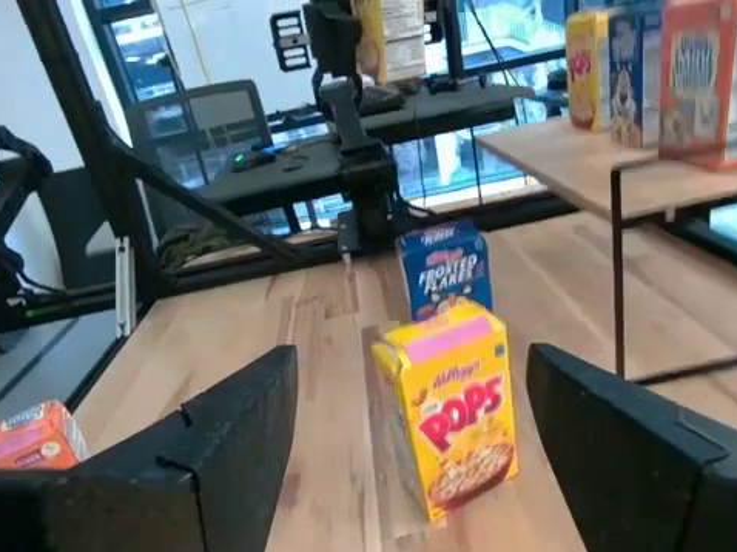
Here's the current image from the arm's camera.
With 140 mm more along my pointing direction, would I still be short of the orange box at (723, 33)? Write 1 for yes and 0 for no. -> 1
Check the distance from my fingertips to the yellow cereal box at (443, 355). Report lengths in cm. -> About 18 cm.
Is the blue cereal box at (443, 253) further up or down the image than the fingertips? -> The blue cereal box at (443, 253) is further up in the image.
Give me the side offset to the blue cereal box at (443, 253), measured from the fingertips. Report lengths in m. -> It comes to 0.05 m right.
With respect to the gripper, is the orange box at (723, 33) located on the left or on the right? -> Right, no doubt.
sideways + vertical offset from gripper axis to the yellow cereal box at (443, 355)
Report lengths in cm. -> Shift 3 cm right and 8 cm down.
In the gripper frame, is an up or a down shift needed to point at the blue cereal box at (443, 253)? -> Shift down.
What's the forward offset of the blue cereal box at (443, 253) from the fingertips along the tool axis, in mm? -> Roughly 316 mm ahead of the tips.
